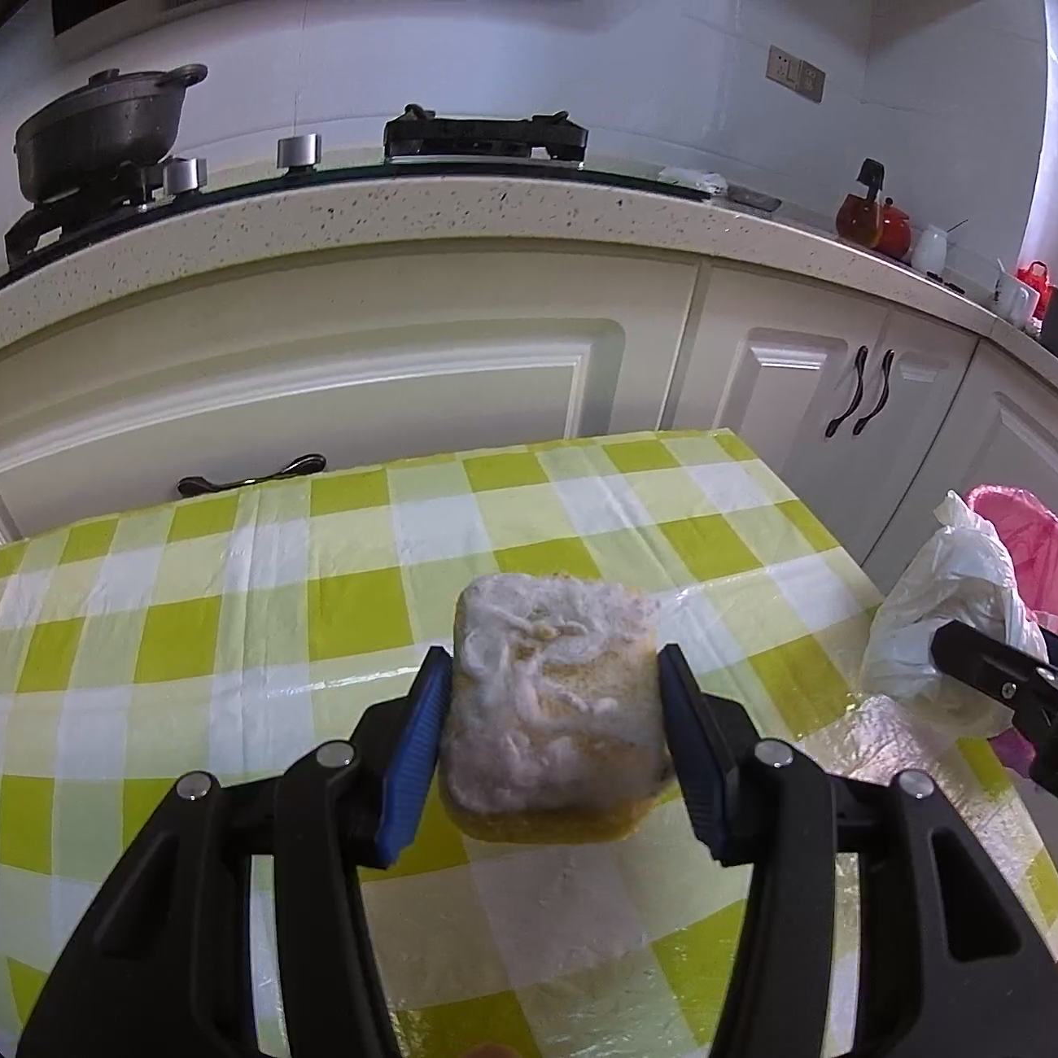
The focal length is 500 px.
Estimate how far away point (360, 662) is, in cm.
23.5
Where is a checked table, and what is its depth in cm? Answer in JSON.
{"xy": [192, 603], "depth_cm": 24.2}
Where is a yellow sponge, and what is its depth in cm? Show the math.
Location: (553, 723)
Opposite edges: (449, 706), (660, 710)
Span in the image = √((660 − 449)² + (710 − 706)²) = 211 px
True span ≈ 4.6 cm
Distance from the camera = focal length × true span / span in the image = 500 × 4.6 / 211 = 10.9 cm
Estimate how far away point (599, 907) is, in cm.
16.1
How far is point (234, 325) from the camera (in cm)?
26.3
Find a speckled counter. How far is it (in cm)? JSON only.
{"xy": [395, 212], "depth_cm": 23.8}
